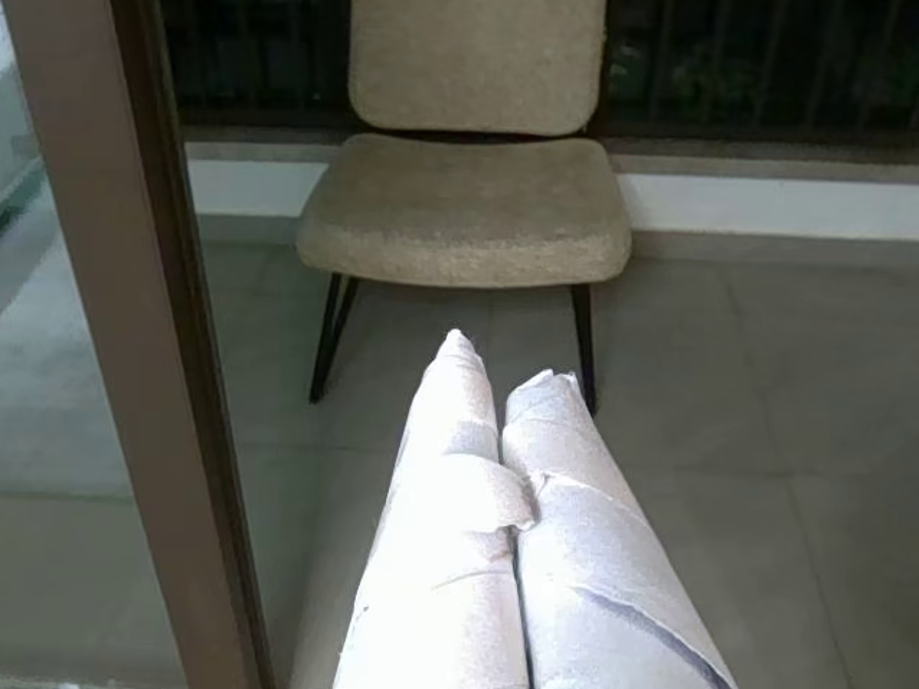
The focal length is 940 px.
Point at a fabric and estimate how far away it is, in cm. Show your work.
Pixel: (431, 214)
Edges: (306, 208), (626, 215)
Apparent span = √((626 − 306)² + (215 − 208)²) = 320 px
True span ≈ 61.9 cm
Depth = focal length × true span ÷ apparent span = 940 × 61.9 ÷ 320 = 181.8 cm
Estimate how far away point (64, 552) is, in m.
1.094
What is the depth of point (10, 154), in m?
0.759
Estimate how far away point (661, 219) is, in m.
2.335
